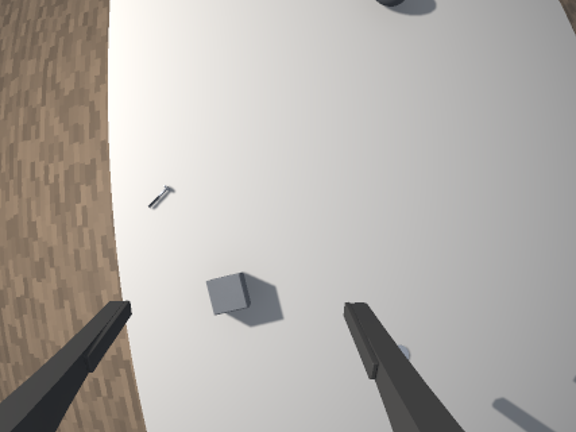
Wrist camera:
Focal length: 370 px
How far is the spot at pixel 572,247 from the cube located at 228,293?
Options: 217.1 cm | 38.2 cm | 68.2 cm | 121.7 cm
38.2 cm
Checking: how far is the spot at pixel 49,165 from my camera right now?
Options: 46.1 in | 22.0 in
46.1 in
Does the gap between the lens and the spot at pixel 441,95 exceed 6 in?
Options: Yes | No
Yes
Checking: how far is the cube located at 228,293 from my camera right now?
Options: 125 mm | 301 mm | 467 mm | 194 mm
301 mm
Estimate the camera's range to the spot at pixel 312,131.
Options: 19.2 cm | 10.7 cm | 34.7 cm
34.7 cm
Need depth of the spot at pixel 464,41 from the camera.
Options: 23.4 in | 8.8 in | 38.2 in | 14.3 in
14.3 in
